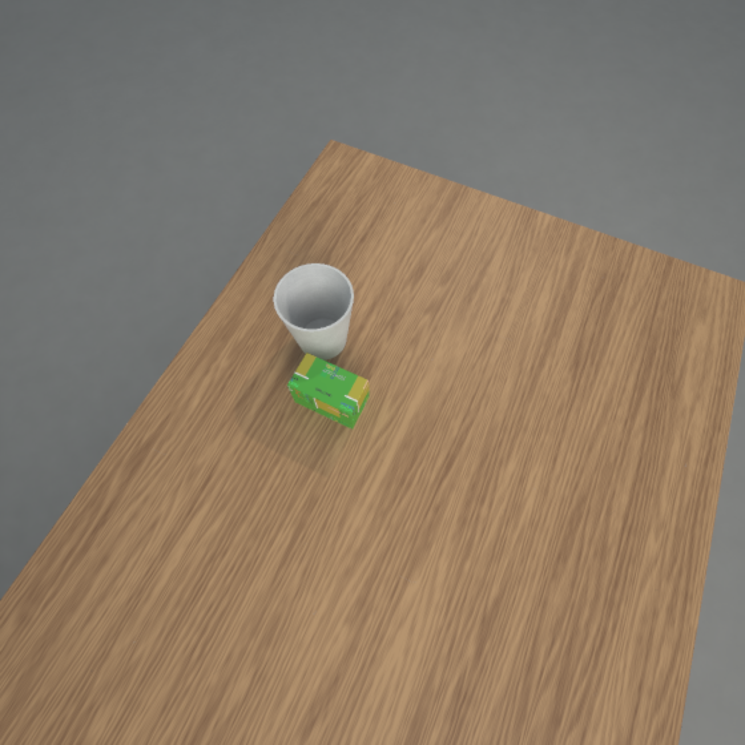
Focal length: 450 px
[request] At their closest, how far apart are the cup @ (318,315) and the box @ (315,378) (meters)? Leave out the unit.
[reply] 0.010
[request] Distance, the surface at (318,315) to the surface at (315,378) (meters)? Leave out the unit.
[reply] 0.121
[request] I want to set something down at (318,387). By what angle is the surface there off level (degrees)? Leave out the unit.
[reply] 0
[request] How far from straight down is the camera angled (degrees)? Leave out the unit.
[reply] 23
